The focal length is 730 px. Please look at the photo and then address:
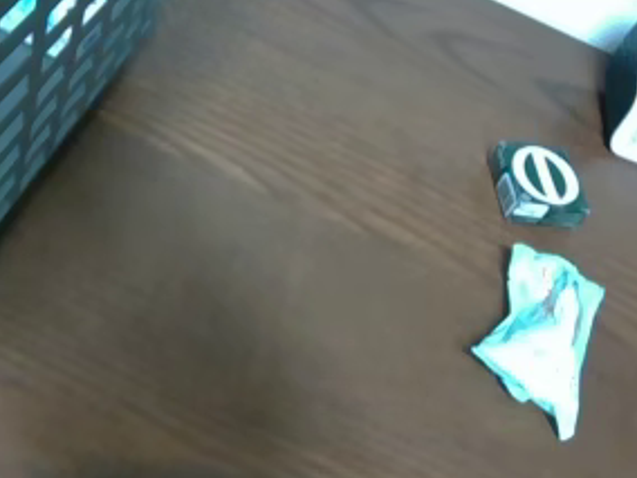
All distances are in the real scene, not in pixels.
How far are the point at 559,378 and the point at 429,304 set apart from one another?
93 mm

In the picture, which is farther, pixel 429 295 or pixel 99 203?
pixel 429 295

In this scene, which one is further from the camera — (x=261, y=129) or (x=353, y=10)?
(x=353, y=10)

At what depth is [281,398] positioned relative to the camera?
0.412m

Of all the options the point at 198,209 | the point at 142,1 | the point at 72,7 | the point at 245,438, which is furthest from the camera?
the point at 198,209

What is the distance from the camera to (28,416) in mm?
365

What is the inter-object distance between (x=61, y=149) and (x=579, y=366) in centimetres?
36.9

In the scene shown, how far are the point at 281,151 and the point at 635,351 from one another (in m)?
0.289

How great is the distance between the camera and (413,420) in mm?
431

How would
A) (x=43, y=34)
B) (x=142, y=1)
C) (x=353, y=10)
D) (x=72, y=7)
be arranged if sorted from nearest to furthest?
(x=43, y=34)
(x=72, y=7)
(x=142, y=1)
(x=353, y=10)

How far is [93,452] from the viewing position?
1.197ft

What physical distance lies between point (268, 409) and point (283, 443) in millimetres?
20

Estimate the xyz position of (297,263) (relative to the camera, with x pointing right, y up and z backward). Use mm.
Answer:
(-14, -16, -467)

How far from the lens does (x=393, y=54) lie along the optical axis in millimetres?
616

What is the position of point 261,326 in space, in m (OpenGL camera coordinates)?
(-0.034, -0.052, -0.434)

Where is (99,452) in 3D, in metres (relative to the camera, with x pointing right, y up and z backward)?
(-0.109, -0.107, -0.366)

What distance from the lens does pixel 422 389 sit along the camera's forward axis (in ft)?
1.457

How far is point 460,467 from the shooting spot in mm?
423

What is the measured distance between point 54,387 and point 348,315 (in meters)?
0.177

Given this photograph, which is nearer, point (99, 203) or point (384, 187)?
point (99, 203)

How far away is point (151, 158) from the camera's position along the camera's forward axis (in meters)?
0.477

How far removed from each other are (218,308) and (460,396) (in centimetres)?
15.8

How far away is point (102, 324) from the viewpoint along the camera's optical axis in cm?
40.4
